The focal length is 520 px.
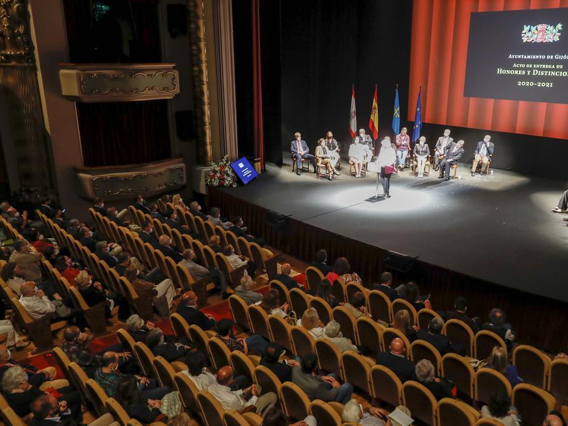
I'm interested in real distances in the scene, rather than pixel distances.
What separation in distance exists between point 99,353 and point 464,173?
9265 mm

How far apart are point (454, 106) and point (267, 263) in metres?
7.48

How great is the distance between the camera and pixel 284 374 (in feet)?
14.7

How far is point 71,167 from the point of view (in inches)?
415

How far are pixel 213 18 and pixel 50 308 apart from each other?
7182 mm

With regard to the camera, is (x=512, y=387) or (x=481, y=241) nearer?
(x=512, y=387)

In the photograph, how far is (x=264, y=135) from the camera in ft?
41.9

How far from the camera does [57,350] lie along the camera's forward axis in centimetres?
466

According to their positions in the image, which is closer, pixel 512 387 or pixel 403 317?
pixel 512 387

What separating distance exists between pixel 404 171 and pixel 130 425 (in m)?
9.85

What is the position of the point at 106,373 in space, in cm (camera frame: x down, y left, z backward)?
(134, 147, -445)

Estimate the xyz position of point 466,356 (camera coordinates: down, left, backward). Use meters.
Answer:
(1.43, -1.82, -5.11)

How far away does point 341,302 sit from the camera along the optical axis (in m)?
6.59

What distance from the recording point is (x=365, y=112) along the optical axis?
14532mm

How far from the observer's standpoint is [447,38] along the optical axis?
41.0 feet

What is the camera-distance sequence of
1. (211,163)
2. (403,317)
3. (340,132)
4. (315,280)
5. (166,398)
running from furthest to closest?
(340,132) > (211,163) > (315,280) > (403,317) > (166,398)

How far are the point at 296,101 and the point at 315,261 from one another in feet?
28.6

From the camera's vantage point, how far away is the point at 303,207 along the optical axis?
9.53 metres

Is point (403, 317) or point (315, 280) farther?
point (315, 280)

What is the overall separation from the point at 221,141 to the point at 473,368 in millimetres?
8066

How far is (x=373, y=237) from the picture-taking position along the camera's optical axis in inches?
314

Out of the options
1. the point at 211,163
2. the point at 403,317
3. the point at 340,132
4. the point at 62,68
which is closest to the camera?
the point at 403,317

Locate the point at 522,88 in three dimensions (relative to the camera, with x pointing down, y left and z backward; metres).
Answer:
(-2.76, -5.27, -11.24)
